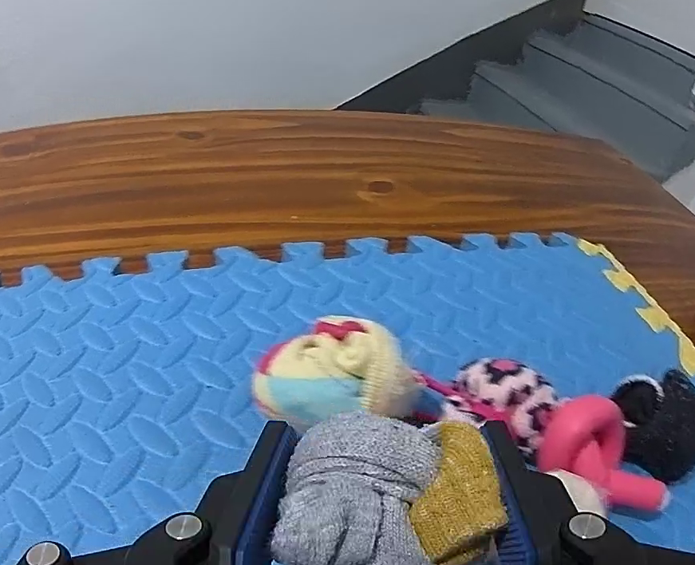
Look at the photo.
Operator: Roughly how far is the pink-and-black patterned roll at [507, 395] from the pink knotted toy at [590, 447] in the actual scene in millimeters? Format: JSON
Robot: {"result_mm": 44}
Operator: what is distance of the point at [40, 9] to the camera
In millimeters, please. Format: JSON
Robot: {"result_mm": 1257}
Operator: Find the depth of the wooden table at [219, 175]. In millimeters, please. Format: JSON
Robot: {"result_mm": 445}
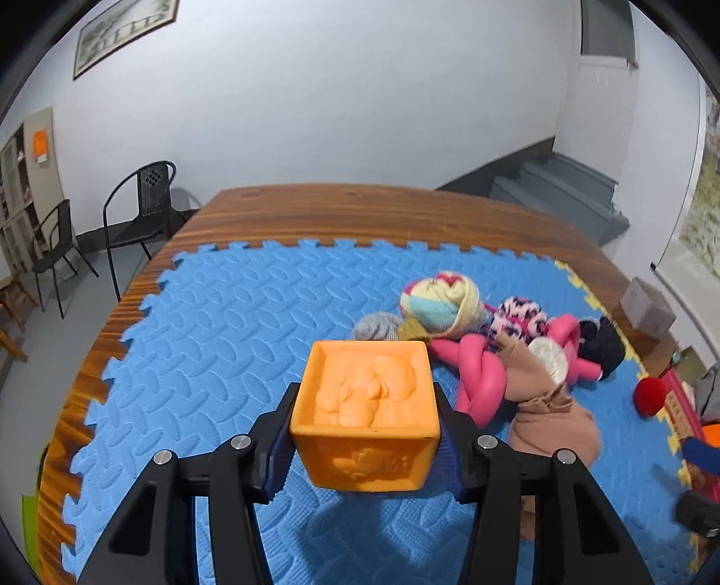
Operator: Roughly how far is the orange cube at [367, 412] from the knotted pink foam tube at [477, 374] in the actual scene in millimeters? Format: JSON
Robot: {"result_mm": 85}
Operator: what is distance of the knotted pink foam tube at [477, 374] to the camera
In millimeters, please. Format: JSON
Robot: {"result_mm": 149}
Operator: Find the depth of the orange cube at [367, 412]. In millimeters, please. Format: JSON
Robot: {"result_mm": 95}
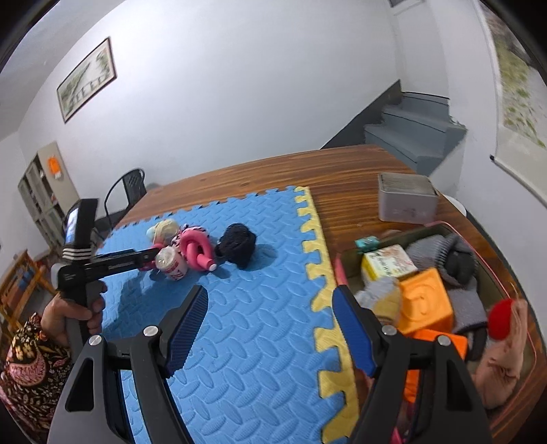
Operator: Roughly how far is the point at [165, 167] from the point at [437, 211] in the actual scene in millimeters? Format: JSON
Robot: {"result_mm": 2283}
Operator: what is distance of the point at [165, 167] to the camera
In millimeters, please. Format: JSON
Robot: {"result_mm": 1963}
Operator: Find the depth of the point at [437, 211]. In millimeters, please. Format: JSON
Robot: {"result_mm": 315}
